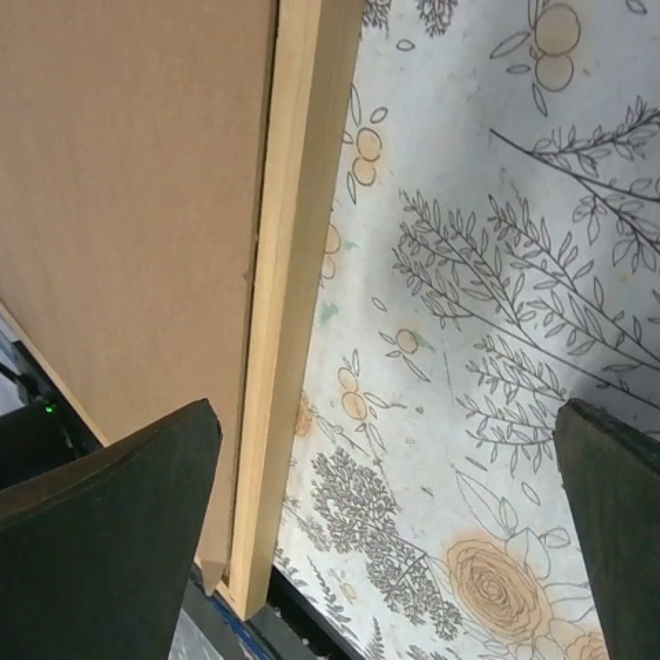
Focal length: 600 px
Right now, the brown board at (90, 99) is 19 centimeters from the gripper tips.
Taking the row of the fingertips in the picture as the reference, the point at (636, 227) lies above it.
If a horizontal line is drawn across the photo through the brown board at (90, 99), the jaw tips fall below it.
